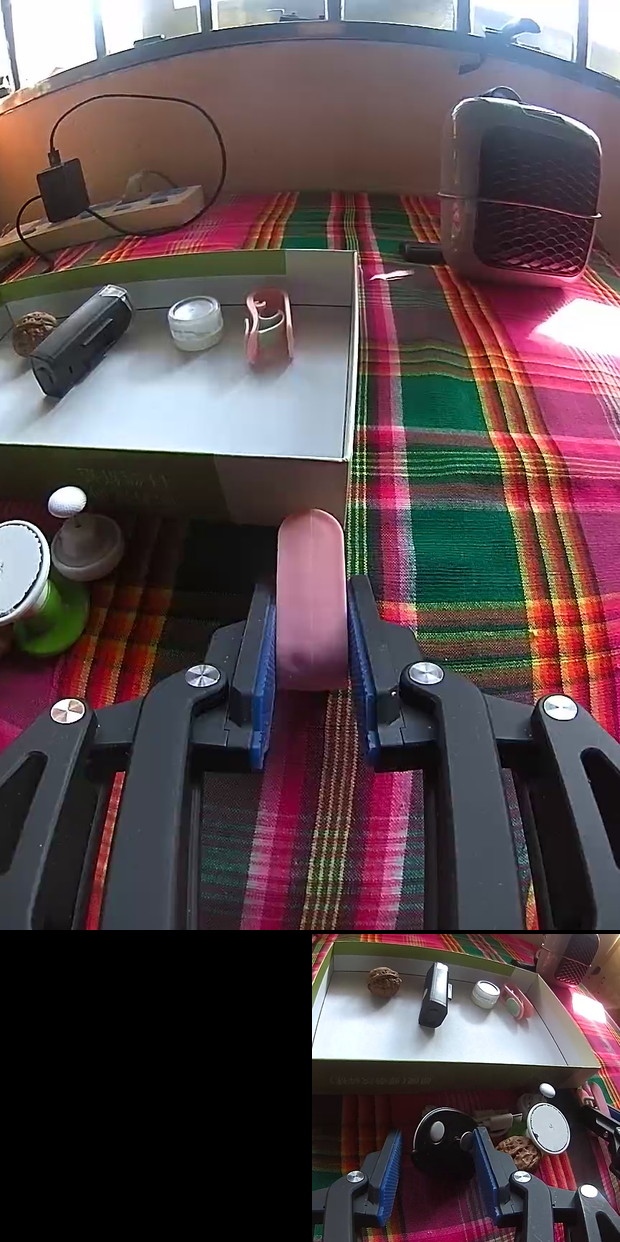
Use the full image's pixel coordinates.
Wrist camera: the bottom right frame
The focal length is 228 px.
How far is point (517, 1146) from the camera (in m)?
0.116
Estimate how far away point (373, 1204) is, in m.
0.068
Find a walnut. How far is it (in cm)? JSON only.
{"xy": [384, 981], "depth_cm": 17.5}
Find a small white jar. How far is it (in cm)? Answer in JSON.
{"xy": [485, 994], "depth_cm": 21.0}
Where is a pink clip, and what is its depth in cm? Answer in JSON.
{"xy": [517, 1005], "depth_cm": 21.9}
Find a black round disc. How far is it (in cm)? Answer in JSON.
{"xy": [441, 1142], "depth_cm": 11.2}
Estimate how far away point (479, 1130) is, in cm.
11.2
